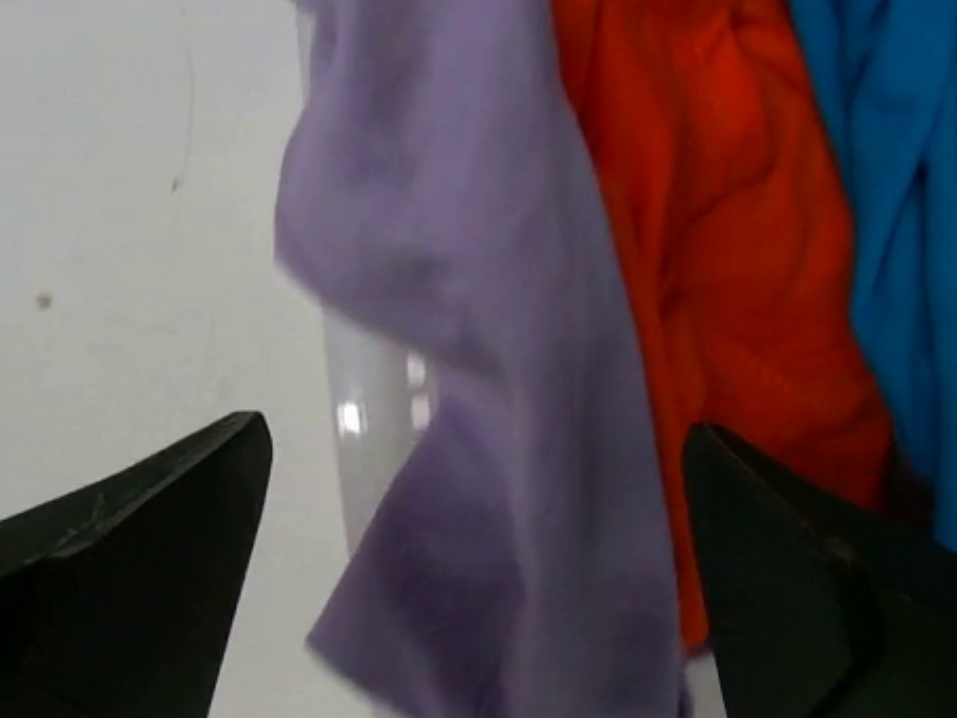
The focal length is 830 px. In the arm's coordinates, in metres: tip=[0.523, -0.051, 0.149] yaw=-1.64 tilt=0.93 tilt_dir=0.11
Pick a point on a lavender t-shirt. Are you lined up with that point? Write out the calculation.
Lavender t-shirt: pixel (465, 319)
Spot straight below the gripper: (582, 409)
Offset right in the image ≈ -0.006 m
Offset up in the image ≈ 0.023 m
Image right, in the arm's axes = (cos(yaw), sin(yaw)) = (cos(-1.64), sin(-1.64)) = (-0.069, -0.998)
Image up, in the arm's axes = (-sin(yaw), cos(yaw)) = (0.998, -0.069)
Move = offset right × image right + offset up × image up = -0.006 × (-0.069, -0.998) + 0.023 × (0.998, -0.069) = (0.023, 0.004) m
New position = tip + move = (0.523, -0.051) + (0.023, 0.004) = (0.546, -0.047) m
Distance to move = √(0.023² + 0.004²) = 0.023 m
Lined up (within 0.02 m)? 0.023 ≥ 0.02, so no
